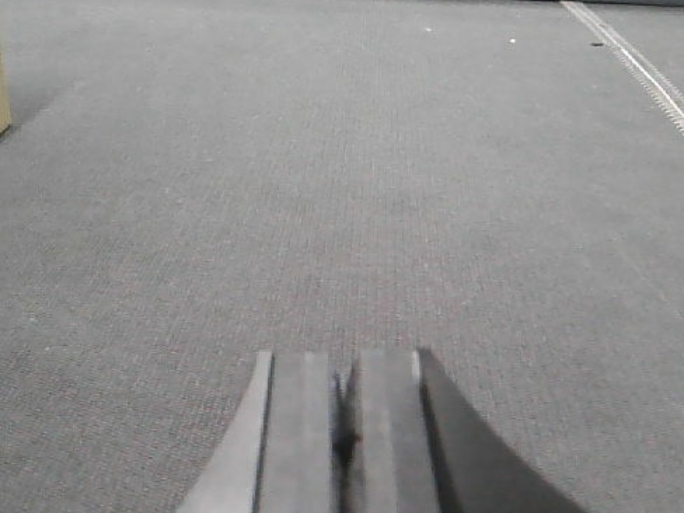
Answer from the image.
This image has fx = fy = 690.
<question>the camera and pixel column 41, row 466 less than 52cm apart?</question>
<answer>yes</answer>
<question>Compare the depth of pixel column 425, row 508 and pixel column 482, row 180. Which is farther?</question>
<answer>pixel column 482, row 180</answer>
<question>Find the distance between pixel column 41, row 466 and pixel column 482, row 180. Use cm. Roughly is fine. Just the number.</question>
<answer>31</answer>
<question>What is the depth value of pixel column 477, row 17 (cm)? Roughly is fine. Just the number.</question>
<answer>82</answer>
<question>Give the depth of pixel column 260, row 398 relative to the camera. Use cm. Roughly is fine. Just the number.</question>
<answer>10</answer>
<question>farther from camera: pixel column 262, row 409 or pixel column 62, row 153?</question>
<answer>pixel column 62, row 153</answer>
